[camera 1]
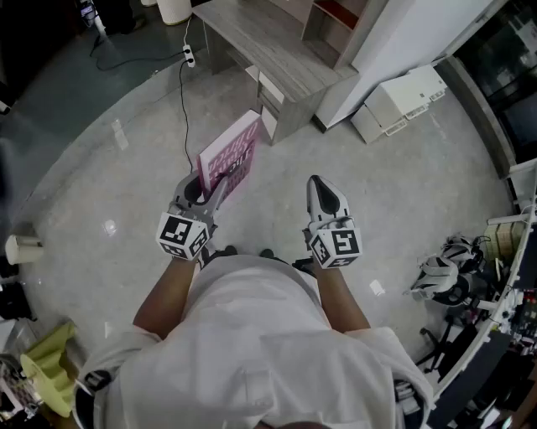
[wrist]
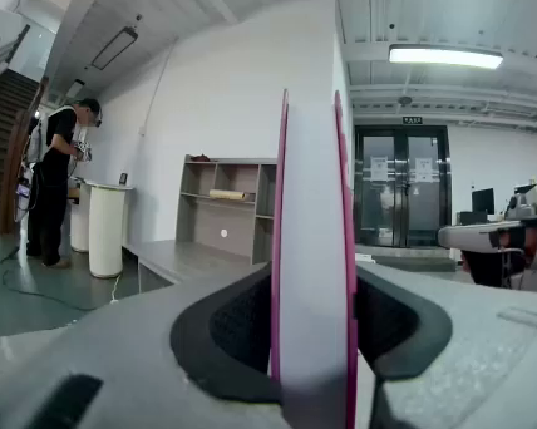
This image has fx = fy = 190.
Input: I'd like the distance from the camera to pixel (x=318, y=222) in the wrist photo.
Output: 8.8 centimetres.
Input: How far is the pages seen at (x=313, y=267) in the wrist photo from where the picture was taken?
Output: 8.9 centimetres.
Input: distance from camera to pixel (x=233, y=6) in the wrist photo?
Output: 111.5 centimetres.
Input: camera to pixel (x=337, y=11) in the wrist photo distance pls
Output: 96.3 centimetres.
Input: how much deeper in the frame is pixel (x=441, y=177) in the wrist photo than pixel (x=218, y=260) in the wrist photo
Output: 145.8 centimetres.
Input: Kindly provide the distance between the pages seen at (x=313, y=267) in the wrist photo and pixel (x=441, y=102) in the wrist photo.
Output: 393.3 centimetres.
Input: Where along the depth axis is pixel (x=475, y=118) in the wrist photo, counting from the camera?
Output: 178.9 centimetres.
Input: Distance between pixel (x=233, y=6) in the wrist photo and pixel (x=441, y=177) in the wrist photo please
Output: 409.3 centimetres.
